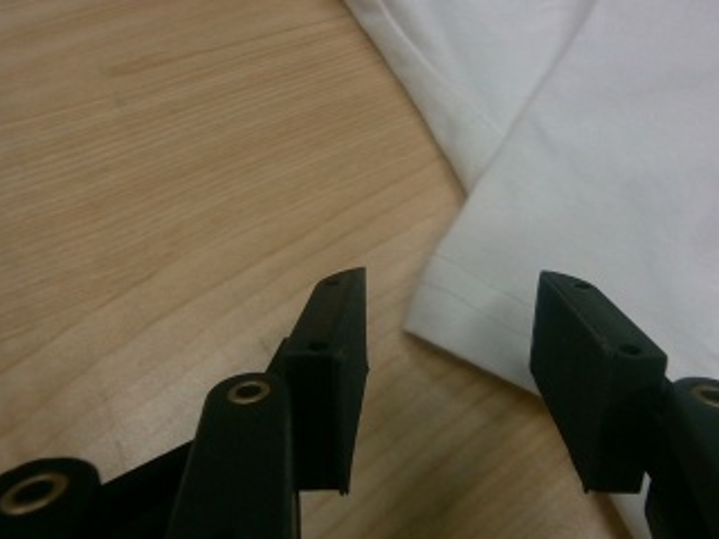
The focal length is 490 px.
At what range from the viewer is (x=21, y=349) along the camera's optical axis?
0.417ft

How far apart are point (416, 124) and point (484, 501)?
0.117 metres

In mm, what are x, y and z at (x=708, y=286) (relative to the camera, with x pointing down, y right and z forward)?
(5, 98, 127)

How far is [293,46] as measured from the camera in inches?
7.39

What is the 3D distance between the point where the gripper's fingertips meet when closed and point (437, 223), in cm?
3.7

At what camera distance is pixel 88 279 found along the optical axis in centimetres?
13.7

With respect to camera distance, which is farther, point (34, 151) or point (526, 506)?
point (34, 151)

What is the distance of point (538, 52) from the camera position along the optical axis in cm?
17.0

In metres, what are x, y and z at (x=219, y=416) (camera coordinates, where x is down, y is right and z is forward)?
(0.019, -0.018, 0.064)

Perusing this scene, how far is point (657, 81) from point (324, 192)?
0.123m

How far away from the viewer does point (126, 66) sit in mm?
185

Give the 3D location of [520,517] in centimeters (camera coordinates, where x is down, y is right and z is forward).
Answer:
(5.3, 3.4, 10.1)

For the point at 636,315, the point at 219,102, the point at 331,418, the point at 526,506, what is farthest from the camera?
the point at 219,102

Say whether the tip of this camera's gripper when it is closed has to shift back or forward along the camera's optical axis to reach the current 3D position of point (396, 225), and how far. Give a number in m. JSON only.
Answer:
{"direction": "forward", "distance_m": 0.030}

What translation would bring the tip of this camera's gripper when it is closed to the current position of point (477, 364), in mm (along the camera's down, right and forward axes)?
(16, 10, 7)

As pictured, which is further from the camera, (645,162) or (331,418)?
(645,162)

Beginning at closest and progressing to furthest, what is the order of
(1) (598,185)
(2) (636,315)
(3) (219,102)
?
(2) (636,315) < (1) (598,185) < (3) (219,102)

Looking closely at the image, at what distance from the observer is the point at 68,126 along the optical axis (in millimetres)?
169

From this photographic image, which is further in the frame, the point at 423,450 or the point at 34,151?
the point at 34,151

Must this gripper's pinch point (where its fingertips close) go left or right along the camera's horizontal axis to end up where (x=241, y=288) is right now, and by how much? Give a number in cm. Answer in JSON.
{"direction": "left", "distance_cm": 5.1}

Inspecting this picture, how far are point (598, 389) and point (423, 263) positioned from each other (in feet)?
0.235

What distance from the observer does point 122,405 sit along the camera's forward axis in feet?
0.388

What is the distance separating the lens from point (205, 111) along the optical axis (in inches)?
6.71

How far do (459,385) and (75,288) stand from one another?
4.08 inches

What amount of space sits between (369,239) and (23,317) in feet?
0.299

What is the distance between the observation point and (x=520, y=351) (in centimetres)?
12.0
